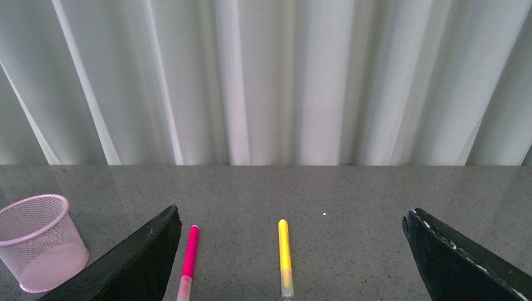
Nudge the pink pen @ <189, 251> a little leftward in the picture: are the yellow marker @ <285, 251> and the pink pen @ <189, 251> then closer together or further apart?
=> further apart
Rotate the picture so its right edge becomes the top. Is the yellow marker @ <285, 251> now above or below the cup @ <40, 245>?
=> above
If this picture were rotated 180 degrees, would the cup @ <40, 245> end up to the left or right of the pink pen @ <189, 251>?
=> right
